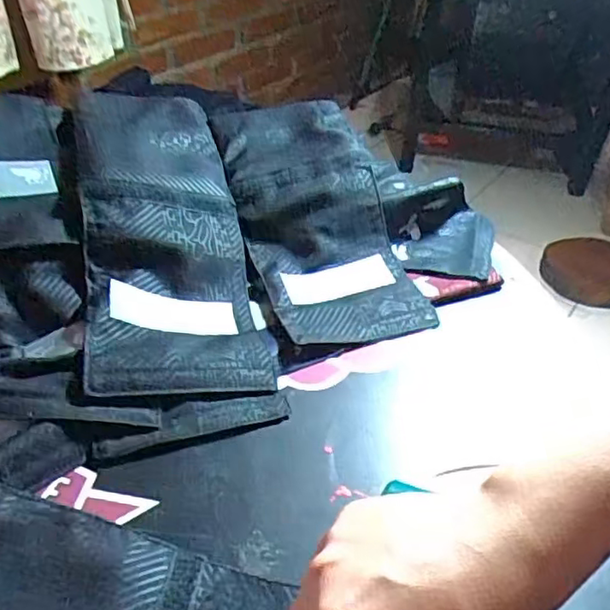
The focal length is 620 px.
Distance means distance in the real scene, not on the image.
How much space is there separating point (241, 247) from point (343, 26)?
162.8cm

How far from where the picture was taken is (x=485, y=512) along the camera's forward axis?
27.7 centimetres

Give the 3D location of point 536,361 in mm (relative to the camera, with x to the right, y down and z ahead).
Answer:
(538, 132, 1429)

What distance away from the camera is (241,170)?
2.001 feet

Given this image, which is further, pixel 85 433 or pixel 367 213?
pixel 367 213

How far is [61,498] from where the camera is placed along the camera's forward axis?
412mm

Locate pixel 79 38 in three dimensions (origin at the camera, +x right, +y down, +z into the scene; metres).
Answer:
(-0.417, -0.491, 1.138)

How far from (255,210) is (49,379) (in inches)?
9.98

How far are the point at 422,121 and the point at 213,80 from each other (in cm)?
69.7

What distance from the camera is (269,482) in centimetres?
42.5

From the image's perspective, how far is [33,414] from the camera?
425 mm

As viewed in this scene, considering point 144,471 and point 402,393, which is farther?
point 402,393

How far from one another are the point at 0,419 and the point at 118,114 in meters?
0.33

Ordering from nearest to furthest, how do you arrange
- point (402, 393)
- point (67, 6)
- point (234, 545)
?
point (234, 545), point (67, 6), point (402, 393)

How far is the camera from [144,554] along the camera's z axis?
14.18 inches

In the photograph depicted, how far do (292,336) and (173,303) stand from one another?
0.347 feet

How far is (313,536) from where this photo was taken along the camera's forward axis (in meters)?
0.40

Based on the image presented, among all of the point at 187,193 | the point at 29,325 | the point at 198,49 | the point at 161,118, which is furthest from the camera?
the point at 198,49

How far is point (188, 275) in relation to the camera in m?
0.53

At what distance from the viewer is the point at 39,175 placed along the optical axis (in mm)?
530

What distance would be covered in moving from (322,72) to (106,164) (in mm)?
1819

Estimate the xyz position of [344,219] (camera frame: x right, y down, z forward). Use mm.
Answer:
(38, -82, 595)

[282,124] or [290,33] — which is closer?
[282,124]
